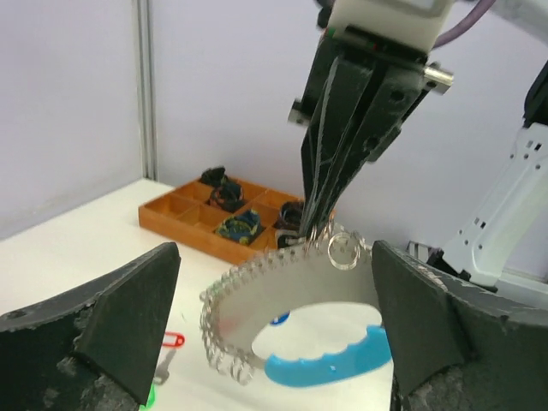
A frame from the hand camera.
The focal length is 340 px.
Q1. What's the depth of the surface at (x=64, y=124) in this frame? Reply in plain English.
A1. About 69.4 centimetres from the camera.

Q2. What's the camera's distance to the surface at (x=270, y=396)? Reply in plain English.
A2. Its depth is about 40.7 centimetres.

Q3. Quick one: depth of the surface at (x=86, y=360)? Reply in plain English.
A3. The surface at (x=86, y=360) sits about 7.6 centimetres away.

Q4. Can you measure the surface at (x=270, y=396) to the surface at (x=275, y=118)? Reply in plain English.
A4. Around 58.2 centimetres.

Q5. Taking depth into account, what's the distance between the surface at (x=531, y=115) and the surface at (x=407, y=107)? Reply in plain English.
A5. About 29.0 centimetres apart.

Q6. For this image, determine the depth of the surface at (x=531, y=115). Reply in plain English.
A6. Close to 37.7 centimetres.

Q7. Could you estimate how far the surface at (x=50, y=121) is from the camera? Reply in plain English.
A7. About 66.4 centimetres.

